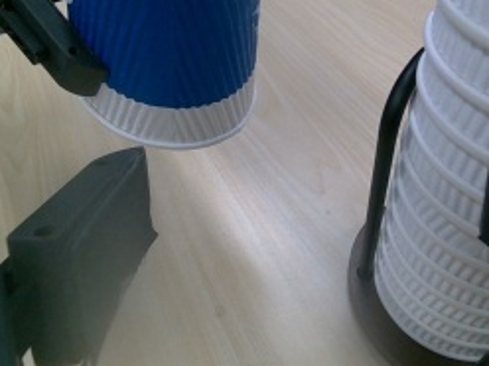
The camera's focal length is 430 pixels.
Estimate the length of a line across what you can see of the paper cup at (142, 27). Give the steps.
True size ≈ 6.1 cm
Edges: (75, 27), (257, 27)
Size in the image = 257 − 75 = 182 px
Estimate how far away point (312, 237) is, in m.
0.249
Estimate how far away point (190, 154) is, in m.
0.299
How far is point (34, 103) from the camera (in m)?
0.350
